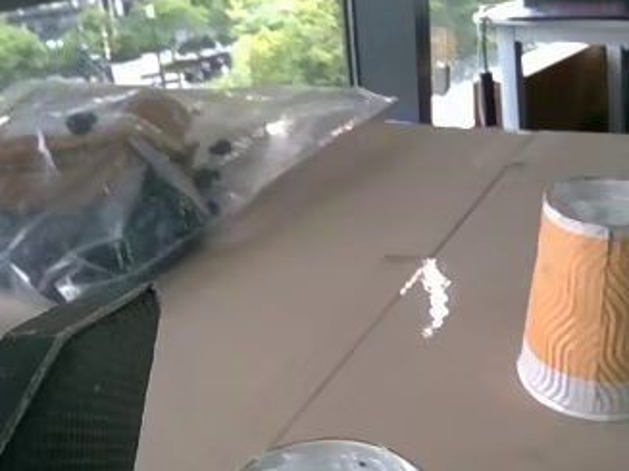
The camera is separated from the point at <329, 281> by 45.7 cm.
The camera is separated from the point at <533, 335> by 32.8 cm.
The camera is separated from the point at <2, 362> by 7.3 cm.
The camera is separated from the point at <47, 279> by 45.4 cm.
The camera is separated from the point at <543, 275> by 31.5 cm.
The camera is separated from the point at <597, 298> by 29.3 cm.
